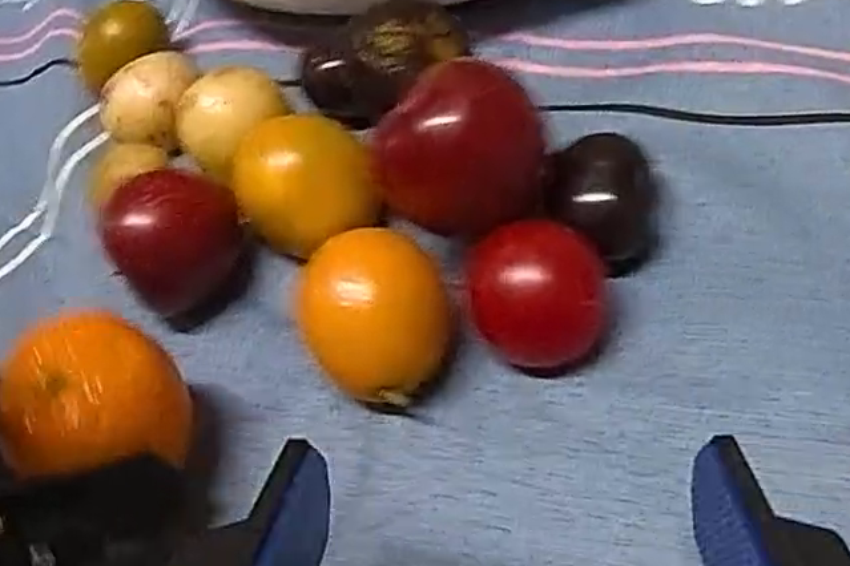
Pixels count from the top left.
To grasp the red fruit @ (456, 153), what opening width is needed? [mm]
approximately 38 millimeters
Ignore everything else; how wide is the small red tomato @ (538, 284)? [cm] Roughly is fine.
approximately 3 centimeters
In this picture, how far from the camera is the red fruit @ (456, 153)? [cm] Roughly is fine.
approximately 17 centimeters
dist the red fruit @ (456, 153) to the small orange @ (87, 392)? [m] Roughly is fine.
approximately 0.09 meters
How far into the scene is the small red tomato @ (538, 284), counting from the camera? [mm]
approximately 171 millimeters
